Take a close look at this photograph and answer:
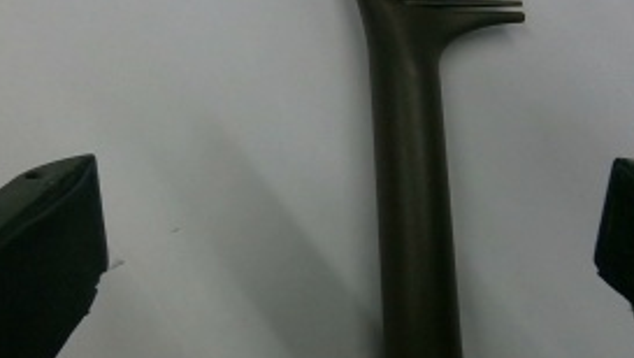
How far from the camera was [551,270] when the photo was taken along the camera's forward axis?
0.462 feet

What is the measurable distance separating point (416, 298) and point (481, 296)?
2.5 centimetres

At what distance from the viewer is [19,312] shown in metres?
0.064

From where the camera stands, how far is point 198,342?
0.138m

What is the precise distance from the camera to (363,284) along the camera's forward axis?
0.459 feet

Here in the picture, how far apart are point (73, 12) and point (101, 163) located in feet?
0.152

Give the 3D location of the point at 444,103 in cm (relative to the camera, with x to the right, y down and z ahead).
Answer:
(3.6, -2.2, 14.4)

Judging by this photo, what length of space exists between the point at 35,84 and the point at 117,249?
54 millimetres

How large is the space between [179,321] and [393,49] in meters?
0.093

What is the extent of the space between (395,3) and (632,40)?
72mm

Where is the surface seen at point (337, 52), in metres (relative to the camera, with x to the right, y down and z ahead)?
(0.006, -0.037, 0.144)

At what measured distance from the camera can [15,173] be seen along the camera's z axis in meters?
0.141

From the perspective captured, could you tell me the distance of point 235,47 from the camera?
0.473 ft

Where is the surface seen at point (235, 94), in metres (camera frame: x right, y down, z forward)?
(-0.023, -0.024, 0.143)

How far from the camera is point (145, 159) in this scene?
5.57 inches

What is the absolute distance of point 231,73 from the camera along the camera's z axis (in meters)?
0.144

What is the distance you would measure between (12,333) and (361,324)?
9.3cm

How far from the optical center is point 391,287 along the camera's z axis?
12.9cm
